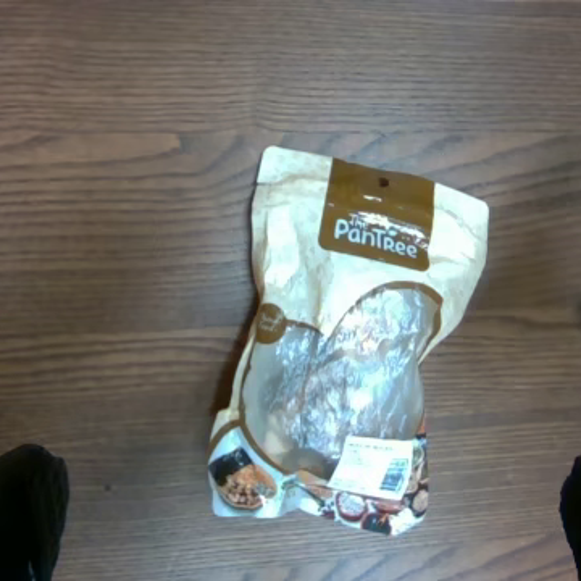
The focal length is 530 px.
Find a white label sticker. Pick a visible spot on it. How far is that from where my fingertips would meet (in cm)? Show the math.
Where the fingertips would meet: at (306, 477), depth ~ 9.5 cm
White label sticker: at (375, 467), depth ~ 31.3 cm
Ahead = object depth - fingertip depth = 31.3 - 9.5 = 21.8 cm
Right of the fingertips ~ 3.9 cm
Down from the fingertips ~ 7.1 cm
Straight-line distance = sqrt(ahead**2 + right**2 + down**2) = sqrt(21.8**2 + 3.9**2 + 7.1**2) = 23.3 cm
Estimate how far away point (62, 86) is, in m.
0.316
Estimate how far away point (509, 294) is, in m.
0.364
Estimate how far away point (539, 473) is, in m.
0.371
